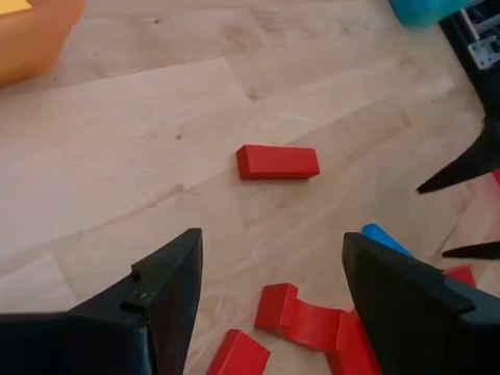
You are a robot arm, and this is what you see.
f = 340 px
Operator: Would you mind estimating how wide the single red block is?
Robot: 2.8 cm
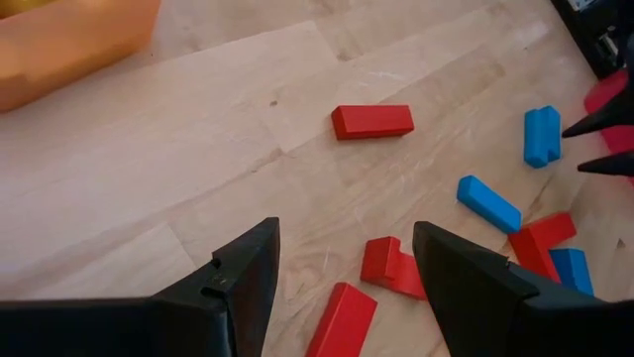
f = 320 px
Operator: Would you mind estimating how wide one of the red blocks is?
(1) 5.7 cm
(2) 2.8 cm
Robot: 2
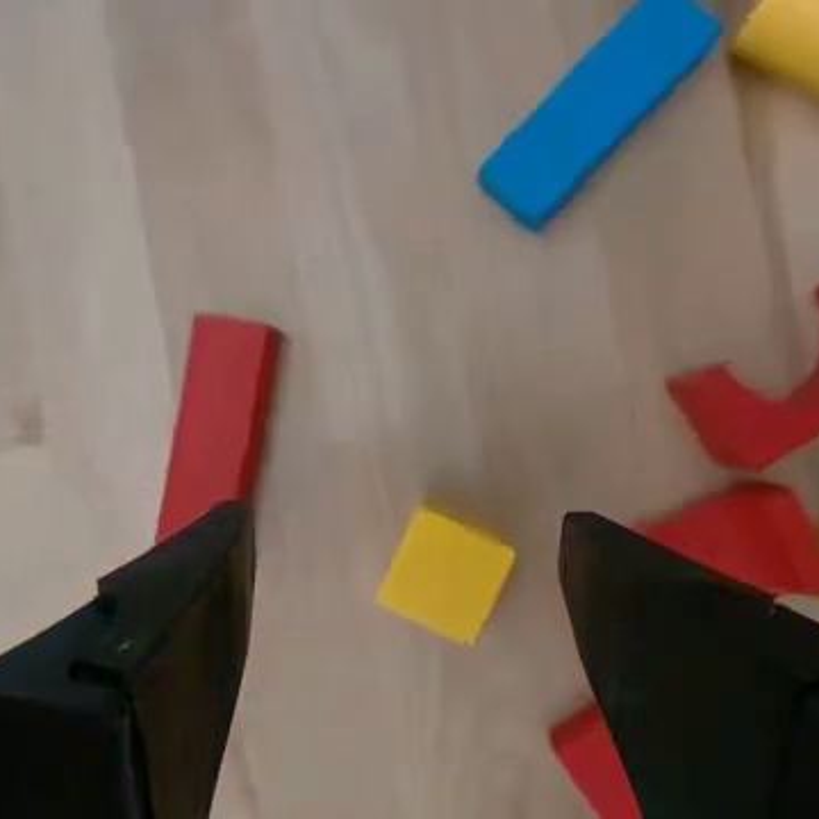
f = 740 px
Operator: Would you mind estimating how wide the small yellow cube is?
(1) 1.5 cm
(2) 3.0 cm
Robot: 2
